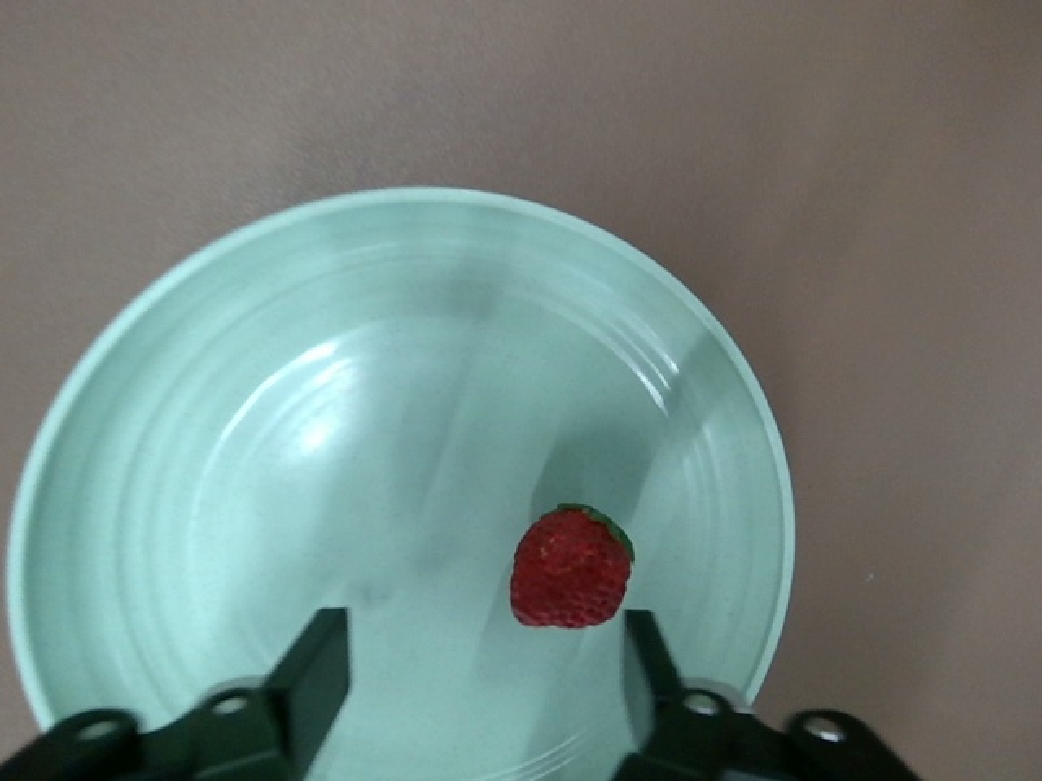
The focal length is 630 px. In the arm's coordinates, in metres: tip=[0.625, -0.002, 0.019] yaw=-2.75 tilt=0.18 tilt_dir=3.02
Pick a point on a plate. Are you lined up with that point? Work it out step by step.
Plate: at (243, 405)
Spot straight below the gripper: (480, 599)
Error right in the picture ~ -0.060 m
Error up in the picture ~ 0.061 m
Picture right, in the arm's axes = (cos(yaw), sin(yaw)) = (cos(-2.75), sin(-2.75)) = (-0.924, -0.382)
Picture up, in the arm's axes = (-sin(yaw), cos(yaw)) = (0.382, -0.924)
Move = error right * picture right + error up * picture up = -0.060 * (-0.924, -0.382) + 0.061 * (0.382, -0.924) = (0.079, -0.033) m
Goal = tip + move = (0.625, -0.002) + (0.079, -0.033) = (0.704, -0.035) m
Length of the move = sqrt(0.079**2 + (-0.033)**2) = 0.086 m
Lined up (within 0.02 m)? 0.086 >= 0.02, so no
